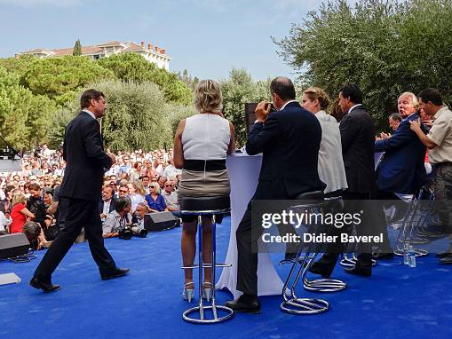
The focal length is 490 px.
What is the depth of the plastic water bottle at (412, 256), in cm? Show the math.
Edges: (412, 245), (412, 267)
Real span ≈ 22.5 cm
Span in the image = 267 − 245 = 22 px
Distance from the camera = focal length × real span / span in the image = 490 × 22.5 / 22 = 501.1 cm
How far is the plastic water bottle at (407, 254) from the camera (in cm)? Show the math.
Edges: (406, 244), (406, 265)
Real span ≈ 22.3 cm
Span in the image = 265 − 244 = 21 px
Distance from the camera = focal length × real span / span in the image = 490 × 22.3 / 21 = 520.3 cm
